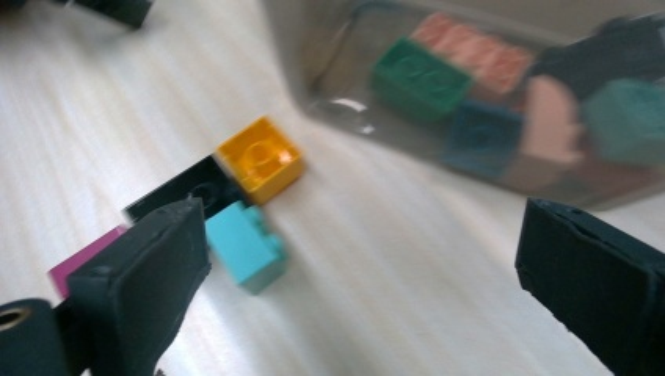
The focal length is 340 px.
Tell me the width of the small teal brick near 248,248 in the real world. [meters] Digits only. 0.021
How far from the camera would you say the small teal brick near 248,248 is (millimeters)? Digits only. 140
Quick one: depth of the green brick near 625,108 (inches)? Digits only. 5.8
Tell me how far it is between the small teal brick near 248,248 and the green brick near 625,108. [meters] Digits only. 0.173
